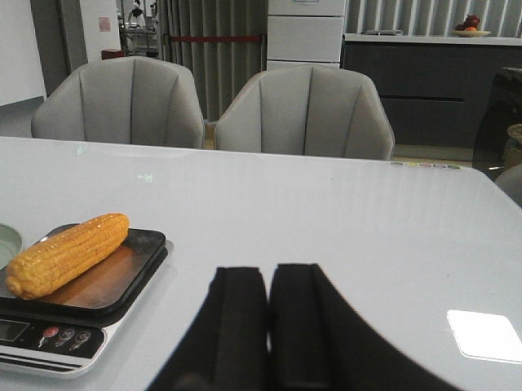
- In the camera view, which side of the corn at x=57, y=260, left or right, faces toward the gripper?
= right
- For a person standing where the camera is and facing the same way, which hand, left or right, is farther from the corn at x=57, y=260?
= right
